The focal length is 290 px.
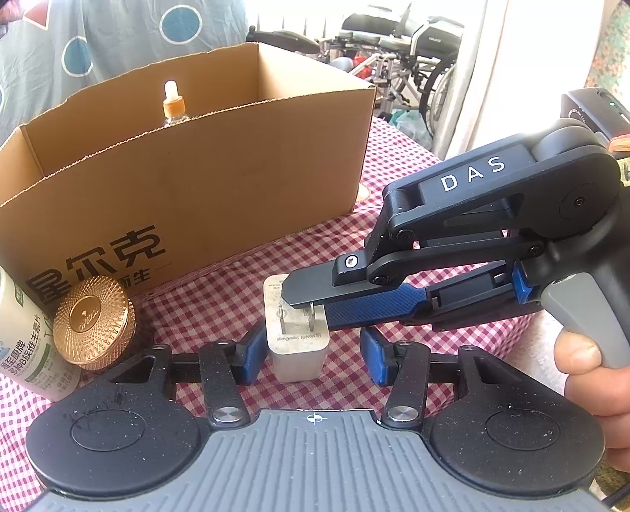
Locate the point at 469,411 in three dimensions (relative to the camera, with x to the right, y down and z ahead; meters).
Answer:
(0.038, 0.037, 0.059)

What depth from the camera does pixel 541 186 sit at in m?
0.06

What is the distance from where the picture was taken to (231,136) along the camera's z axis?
0.442ft

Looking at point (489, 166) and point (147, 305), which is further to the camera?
point (147, 305)

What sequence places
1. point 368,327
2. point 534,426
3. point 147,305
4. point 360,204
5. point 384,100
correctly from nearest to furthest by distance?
point 534,426, point 368,327, point 147,305, point 360,204, point 384,100

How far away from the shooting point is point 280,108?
5.41 inches

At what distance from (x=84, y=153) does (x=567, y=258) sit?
0.40 m

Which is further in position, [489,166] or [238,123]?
[238,123]

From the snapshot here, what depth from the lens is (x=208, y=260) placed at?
7.50 inches

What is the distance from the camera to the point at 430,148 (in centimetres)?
117.4

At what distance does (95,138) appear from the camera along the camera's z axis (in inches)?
9.19

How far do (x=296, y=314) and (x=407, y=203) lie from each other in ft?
0.21

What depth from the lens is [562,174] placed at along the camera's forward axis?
5.7 centimetres

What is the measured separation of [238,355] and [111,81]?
0.993 ft

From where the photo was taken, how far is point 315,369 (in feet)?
0.43

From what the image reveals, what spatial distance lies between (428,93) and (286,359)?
1.26 metres

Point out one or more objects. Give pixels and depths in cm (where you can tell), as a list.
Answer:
- white bottle (28, 335)
- gold lid (93, 323): 11.7 cm
- charger (296, 335): 11.5 cm
- box (189, 185): 14.2 cm
- dropper (173, 103): 21.1 cm
- checked cloth (351, 233): 22.2 cm

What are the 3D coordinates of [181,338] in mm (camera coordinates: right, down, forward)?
(-80, 47, 159)
